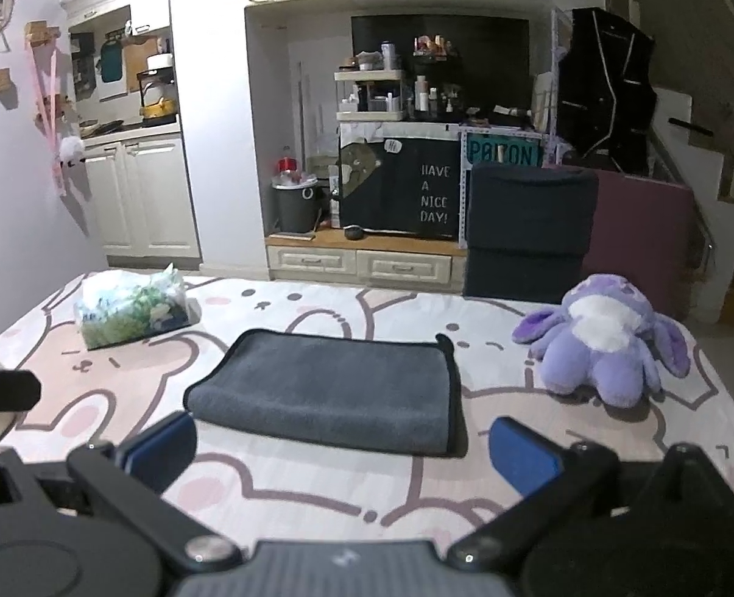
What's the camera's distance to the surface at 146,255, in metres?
approximately 2.7 m
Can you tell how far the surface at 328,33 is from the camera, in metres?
approximately 2.3 m
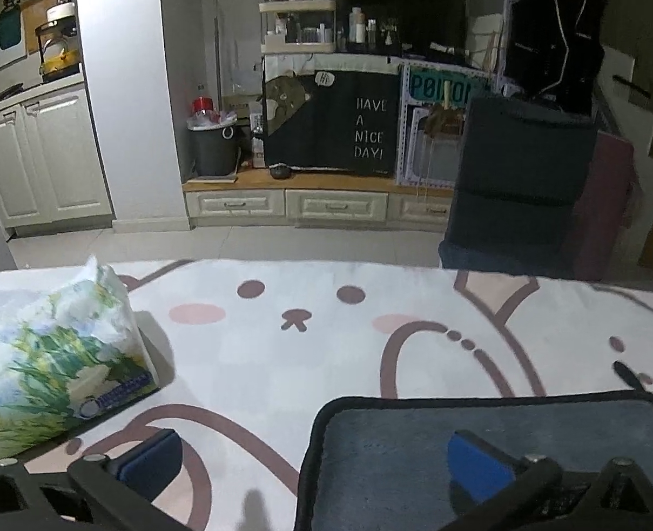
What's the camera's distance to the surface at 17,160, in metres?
approximately 1.8 m
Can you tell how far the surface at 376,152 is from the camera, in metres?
approximately 1.9 m
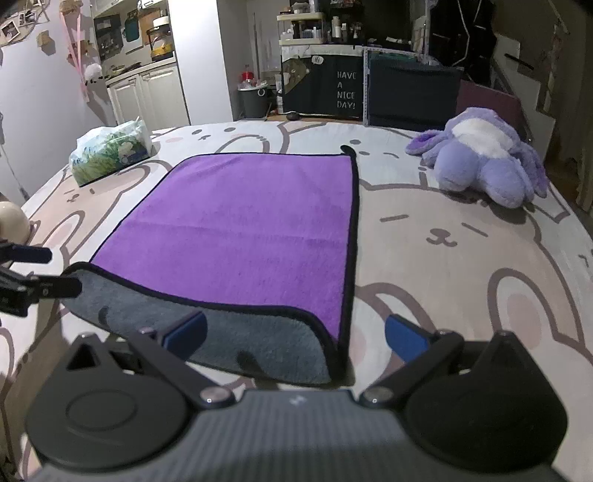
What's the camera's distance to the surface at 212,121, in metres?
approximately 2.1 m
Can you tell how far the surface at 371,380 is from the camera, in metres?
approximately 0.2 m
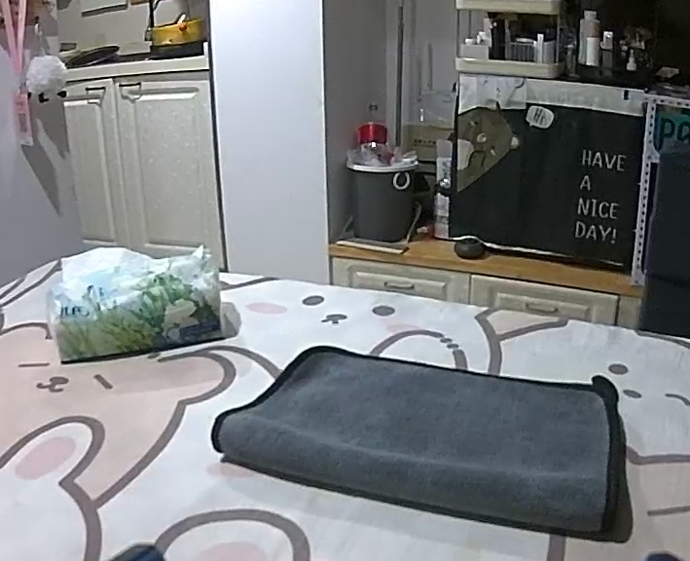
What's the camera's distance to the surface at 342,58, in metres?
approximately 2.4 m
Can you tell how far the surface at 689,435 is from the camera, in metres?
approximately 0.6 m
